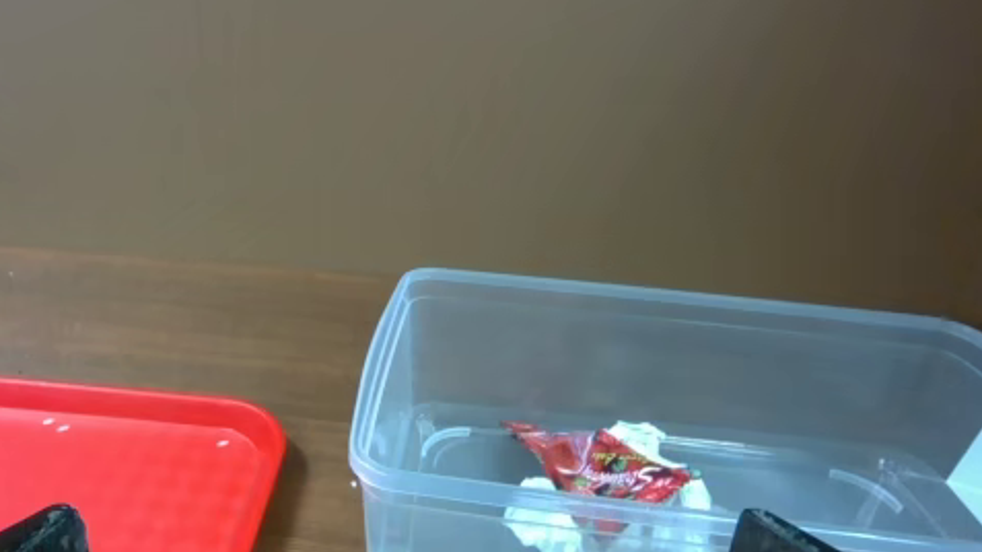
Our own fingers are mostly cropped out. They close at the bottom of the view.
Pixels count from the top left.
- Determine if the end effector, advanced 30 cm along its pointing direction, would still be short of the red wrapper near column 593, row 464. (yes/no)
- No
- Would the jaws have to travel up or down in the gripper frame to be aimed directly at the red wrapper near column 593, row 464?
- To aim directly at the red wrapper near column 593, row 464, the end effector must shift, in its own frame, down.
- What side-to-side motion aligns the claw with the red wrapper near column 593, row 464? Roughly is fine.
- With respect to the gripper tips, the lateral displacement of the red wrapper near column 593, row 464 is 4 in to the right.
